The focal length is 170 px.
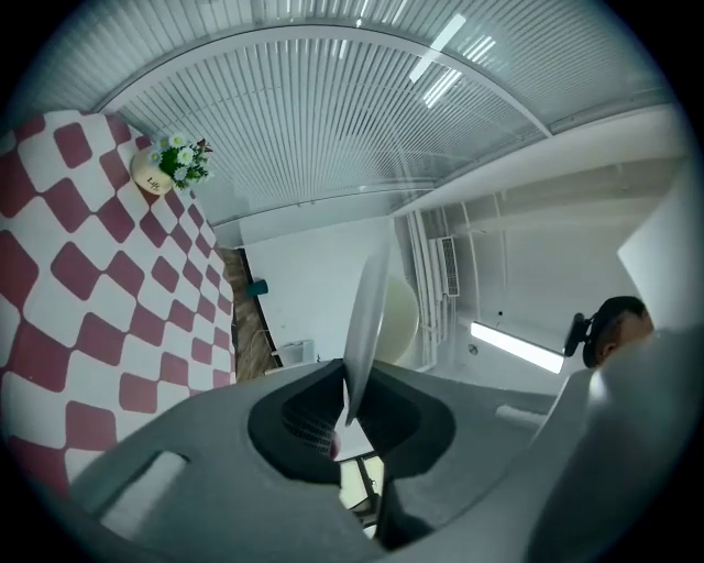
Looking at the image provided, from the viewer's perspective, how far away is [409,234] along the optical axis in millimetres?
2607

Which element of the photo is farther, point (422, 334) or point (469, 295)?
point (422, 334)

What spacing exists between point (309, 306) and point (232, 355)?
6.745 ft

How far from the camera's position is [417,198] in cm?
160.7

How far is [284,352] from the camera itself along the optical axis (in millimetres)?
2462

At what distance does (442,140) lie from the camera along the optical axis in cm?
58.9

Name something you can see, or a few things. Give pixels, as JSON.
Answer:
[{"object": "food", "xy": [402, 320]}, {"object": "plate", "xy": [365, 320]}]

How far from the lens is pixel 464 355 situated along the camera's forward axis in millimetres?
2450

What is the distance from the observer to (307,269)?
2339 mm

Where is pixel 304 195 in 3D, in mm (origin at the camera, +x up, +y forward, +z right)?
(569, 1008, -304)

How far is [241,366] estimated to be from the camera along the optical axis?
56.79 inches

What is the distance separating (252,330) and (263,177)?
199.2cm

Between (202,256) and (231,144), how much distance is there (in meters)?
0.388

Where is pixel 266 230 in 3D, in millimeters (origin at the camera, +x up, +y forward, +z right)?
(534, 1607, -880)

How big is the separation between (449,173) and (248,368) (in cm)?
267.1

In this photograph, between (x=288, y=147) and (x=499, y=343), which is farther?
(x=499, y=343)

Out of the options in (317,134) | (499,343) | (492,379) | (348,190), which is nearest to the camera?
(317,134)

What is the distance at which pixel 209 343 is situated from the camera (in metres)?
0.334
